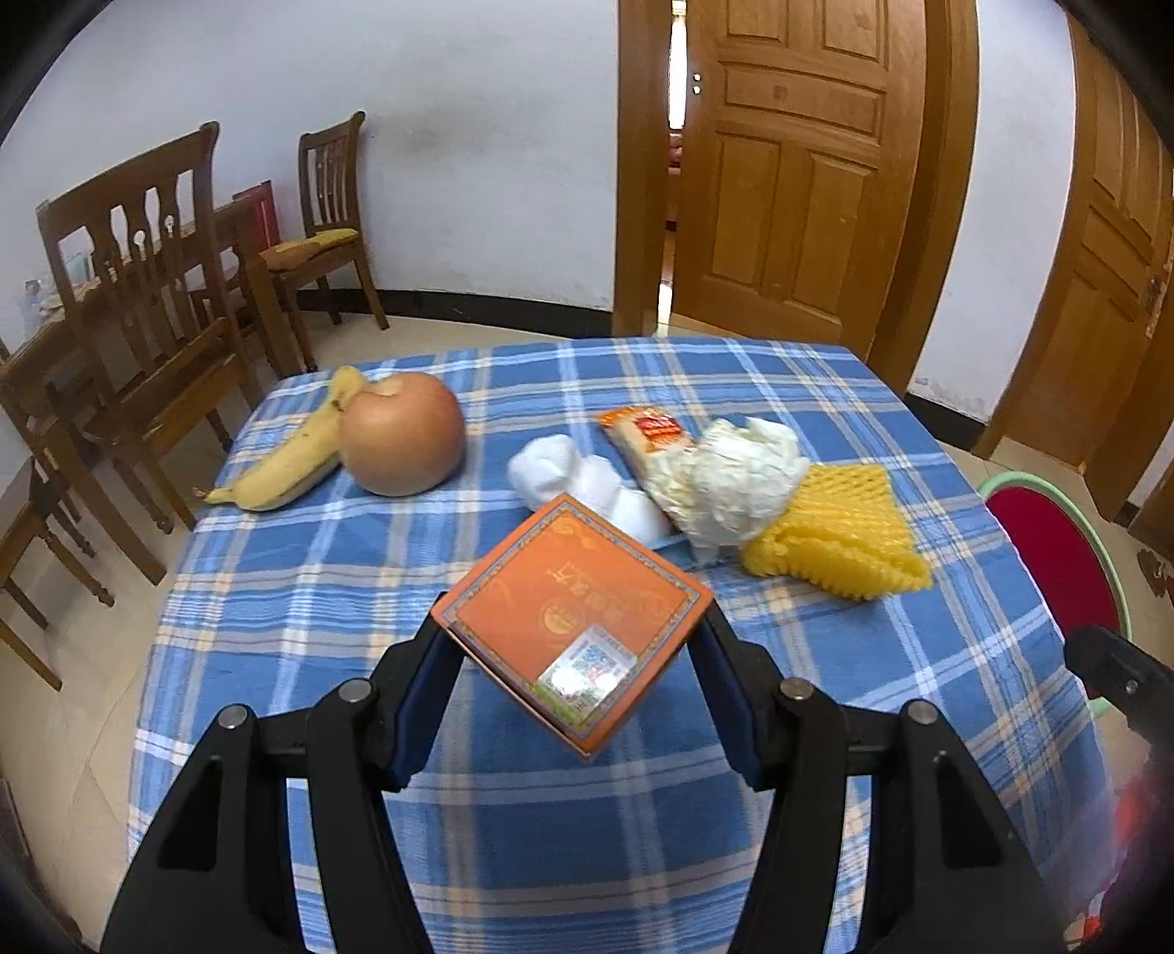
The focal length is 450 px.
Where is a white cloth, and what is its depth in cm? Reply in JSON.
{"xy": [548, 468], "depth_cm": 18.4}
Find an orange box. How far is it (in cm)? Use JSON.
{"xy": [572, 614], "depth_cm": 8.7}
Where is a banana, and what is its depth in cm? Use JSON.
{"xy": [307, 455], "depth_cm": 23.2}
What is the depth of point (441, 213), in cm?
133.8
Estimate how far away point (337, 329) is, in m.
1.701
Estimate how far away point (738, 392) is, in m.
0.323
